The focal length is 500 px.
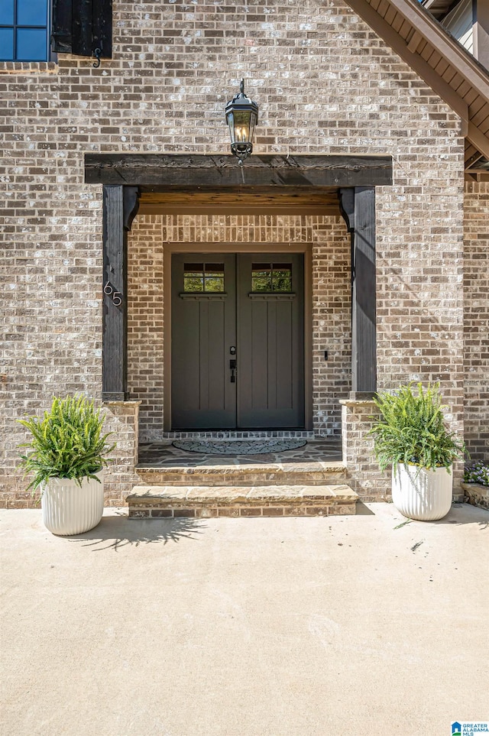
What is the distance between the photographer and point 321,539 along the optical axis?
13.0ft

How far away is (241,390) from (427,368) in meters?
2.45

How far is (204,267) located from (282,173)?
202 cm

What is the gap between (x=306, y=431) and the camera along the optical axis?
6.40 m

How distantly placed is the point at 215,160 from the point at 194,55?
3.26 feet

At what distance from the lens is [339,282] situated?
21.1 ft

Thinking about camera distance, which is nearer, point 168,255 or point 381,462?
point 381,462

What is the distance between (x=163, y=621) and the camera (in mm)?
2750

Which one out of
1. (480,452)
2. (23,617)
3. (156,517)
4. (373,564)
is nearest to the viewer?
(23,617)

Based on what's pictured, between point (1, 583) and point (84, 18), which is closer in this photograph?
point (1, 583)

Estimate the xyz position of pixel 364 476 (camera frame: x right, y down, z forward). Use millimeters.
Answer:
(1157, 1043, 4832)

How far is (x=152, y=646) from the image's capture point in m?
2.51

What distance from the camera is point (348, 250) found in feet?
21.3

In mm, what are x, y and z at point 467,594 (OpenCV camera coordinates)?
(1361, 1377, 3061)

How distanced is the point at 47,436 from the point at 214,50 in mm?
3841

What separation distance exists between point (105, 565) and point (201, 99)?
13.6 ft

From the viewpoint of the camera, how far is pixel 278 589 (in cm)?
312

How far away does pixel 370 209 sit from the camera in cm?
486

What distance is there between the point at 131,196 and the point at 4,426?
8.16 feet

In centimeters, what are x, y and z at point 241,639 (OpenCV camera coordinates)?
(-2, 139, 258)

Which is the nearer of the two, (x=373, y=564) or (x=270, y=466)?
(x=373, y=564)

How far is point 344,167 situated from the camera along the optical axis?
4.84 metres

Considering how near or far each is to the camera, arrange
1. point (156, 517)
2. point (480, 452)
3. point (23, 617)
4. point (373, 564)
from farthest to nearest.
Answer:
point (480, 452) → point (156, 517) → point (373, 564) → point (23, 617)
